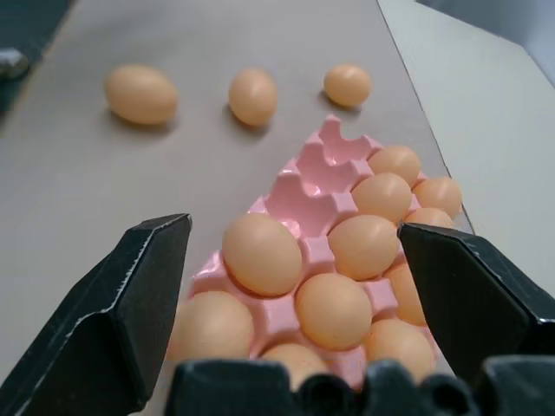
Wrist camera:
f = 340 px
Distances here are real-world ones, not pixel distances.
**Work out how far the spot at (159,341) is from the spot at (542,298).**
7.4 centimeters

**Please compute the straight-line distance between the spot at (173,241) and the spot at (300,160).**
18.6 centimeters

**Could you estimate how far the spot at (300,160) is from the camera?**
26.2 centimeters

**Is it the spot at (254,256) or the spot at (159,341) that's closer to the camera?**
the spot at (159,341)

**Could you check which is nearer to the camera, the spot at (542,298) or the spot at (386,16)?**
the spot at (542,298)

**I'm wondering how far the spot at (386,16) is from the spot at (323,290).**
56.5 centimeters

